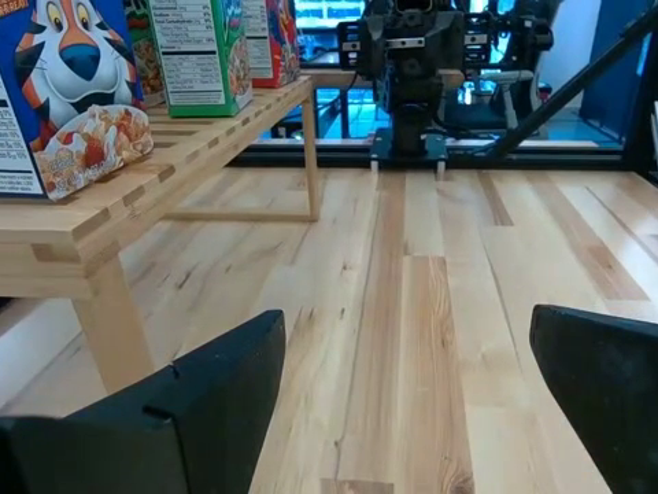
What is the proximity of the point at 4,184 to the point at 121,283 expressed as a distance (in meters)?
0.05

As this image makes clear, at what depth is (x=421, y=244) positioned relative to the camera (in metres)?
0.49

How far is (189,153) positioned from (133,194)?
51 millimetres

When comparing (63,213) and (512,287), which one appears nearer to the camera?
(63,213)

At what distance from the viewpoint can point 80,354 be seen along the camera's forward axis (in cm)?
32.7

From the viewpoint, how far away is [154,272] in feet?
1.52

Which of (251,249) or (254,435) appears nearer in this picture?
(254,435)

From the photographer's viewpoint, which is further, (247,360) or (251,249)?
(251,249)

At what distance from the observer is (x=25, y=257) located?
0.513ft

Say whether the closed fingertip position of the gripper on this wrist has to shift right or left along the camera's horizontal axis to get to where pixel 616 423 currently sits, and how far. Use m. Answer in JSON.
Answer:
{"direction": "right", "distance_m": 0.030}

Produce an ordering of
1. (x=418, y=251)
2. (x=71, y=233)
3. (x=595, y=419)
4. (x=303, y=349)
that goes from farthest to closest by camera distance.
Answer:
1. (x=418, y=251)
2. (x=303, y=349)
3. (x=71, y=233)
4. (x=595, y=419)

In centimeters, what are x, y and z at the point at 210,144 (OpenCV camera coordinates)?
(-6.2, -5.4, 24.3)

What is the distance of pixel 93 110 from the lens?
7.21 inches

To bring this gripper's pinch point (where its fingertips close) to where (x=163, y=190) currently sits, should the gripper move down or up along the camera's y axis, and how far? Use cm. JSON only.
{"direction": "up", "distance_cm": 4.5}

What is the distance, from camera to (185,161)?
219 millimetres

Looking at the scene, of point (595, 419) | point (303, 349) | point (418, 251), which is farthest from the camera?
point (418, 251)

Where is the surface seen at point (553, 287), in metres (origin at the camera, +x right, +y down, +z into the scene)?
(0.209, 0.038, 0.396)

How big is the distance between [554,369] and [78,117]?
0.599 feet

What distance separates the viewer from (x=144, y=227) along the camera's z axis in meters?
0.19

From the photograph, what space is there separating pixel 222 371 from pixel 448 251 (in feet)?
1.38

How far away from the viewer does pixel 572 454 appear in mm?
246

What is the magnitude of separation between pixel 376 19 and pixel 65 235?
1.582ft

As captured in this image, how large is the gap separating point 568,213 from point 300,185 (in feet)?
1.22

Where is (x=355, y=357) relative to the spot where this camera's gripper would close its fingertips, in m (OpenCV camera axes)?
(0.001, 0.063, 0.225)

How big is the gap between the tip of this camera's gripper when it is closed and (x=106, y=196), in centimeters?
12.8

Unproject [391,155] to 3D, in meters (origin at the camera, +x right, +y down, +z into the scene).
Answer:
(0.102, -0.147, 0.714)

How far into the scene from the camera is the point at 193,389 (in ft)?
0.22
